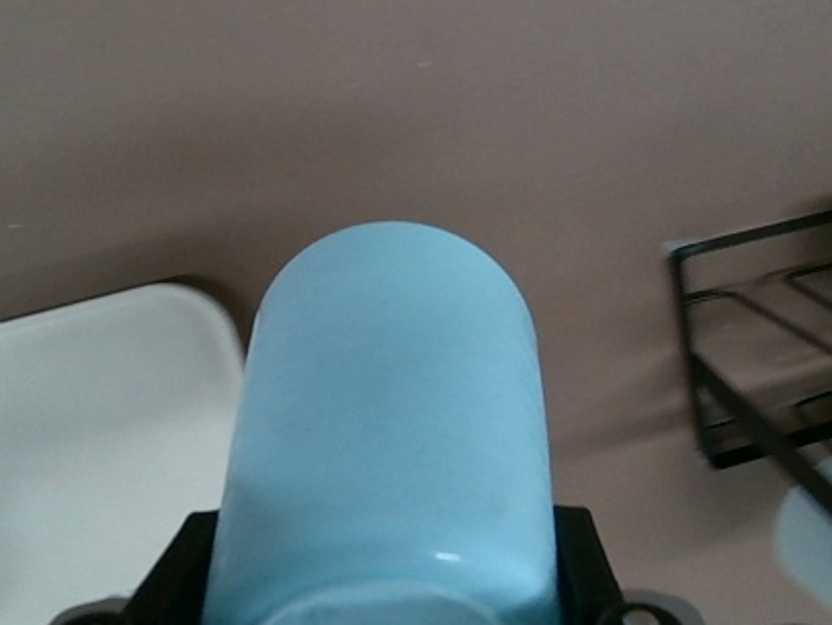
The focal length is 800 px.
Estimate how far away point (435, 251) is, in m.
0.179
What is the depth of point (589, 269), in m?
0.415
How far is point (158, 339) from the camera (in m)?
0.395
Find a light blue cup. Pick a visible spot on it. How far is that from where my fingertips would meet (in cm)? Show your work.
Where the fingertips would meet: at (391, 542), depth ≈ 16.4 cm
Light blue cup: at (382, 591), depth ≈ 11.6 cm
Ahead = object depth - fingertip depth = 11.6 - 16.4 = -4.8 cm
Right of the fingertips ≈ 0.2 cm
Down from the fingertips ≈ -1.1 cm
Total distance = √(ahead² + right² + down²) = √((-4.8)² + 0.2² + (-1.1)²) = 4.9 cm
